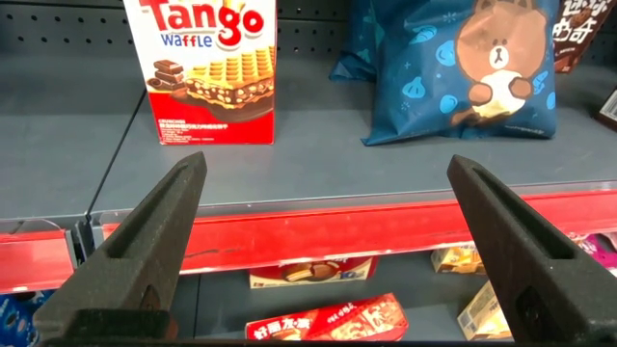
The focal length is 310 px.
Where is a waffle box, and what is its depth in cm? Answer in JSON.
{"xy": [213, 66], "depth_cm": 22.8}
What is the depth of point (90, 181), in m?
0.224
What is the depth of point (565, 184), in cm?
26.4
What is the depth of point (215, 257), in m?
0.220
